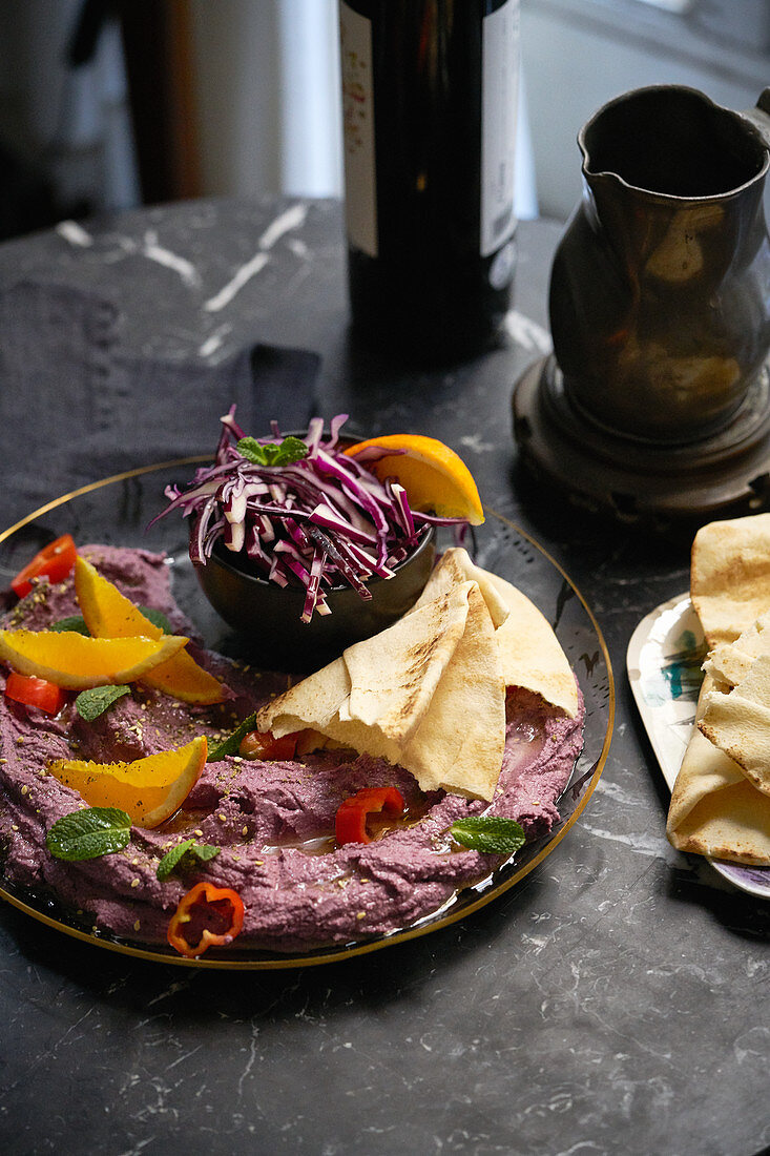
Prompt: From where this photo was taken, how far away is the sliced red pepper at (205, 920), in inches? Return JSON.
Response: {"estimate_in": 23.4}

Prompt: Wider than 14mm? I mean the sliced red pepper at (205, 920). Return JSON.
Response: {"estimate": true}

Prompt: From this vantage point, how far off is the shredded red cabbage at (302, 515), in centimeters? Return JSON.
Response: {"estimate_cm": 68.3}

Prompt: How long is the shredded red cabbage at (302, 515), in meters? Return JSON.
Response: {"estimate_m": 0.113}

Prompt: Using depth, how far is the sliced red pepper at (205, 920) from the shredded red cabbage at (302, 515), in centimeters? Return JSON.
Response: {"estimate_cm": 16.4}

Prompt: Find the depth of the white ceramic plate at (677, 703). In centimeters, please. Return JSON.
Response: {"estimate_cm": 67.8}

